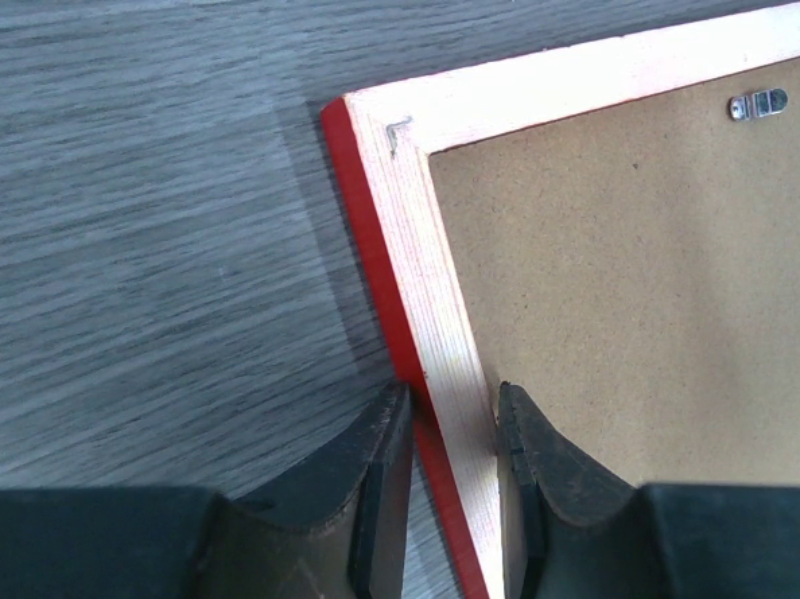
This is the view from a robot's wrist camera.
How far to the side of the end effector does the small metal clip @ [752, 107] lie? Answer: Around 3.8 inches right.
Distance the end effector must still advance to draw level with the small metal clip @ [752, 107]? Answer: 3.6 inches ahead.
